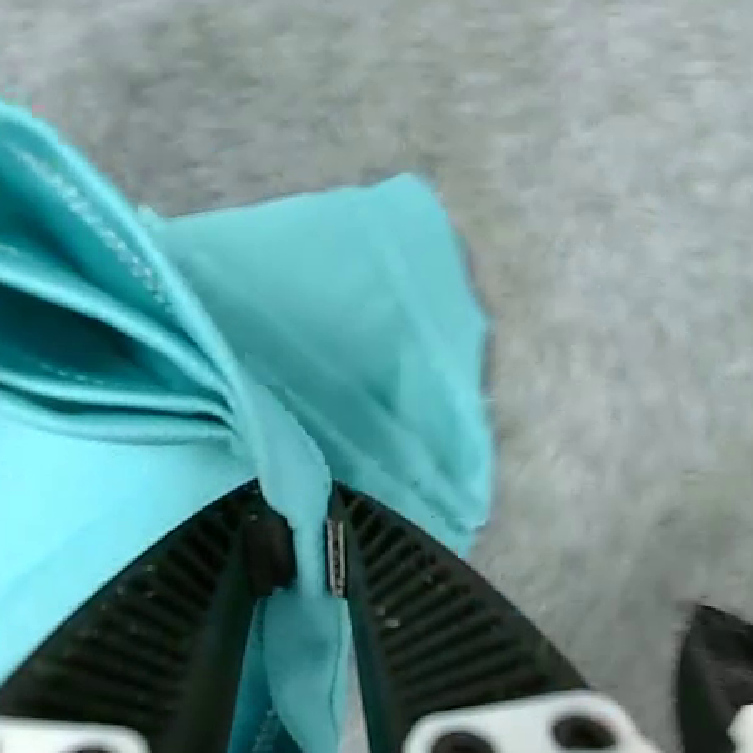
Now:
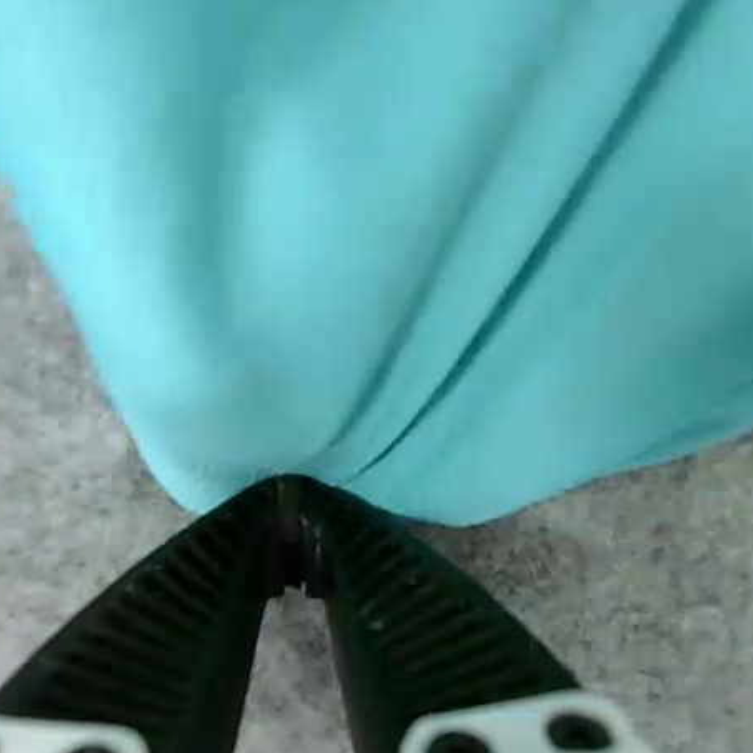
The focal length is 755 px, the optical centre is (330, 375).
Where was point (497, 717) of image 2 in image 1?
on the gripper
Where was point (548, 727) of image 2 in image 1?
on the gripper
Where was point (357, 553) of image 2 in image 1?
on the gripper
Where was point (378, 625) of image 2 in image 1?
on the gripper
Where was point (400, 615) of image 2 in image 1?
on the gripper
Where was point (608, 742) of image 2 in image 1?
on the gripper
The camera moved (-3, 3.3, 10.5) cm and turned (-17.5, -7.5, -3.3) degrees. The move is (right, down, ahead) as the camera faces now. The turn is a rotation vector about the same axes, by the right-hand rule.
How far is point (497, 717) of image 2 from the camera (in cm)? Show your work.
Same point in image 1: it moves with the camera, so can't triangulate
Depth ≈ 7.7 cm
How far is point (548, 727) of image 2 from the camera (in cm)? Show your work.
Same point in image 1: it moves with the camera, so can't triangulate
Depth ≈ 7.7 cm
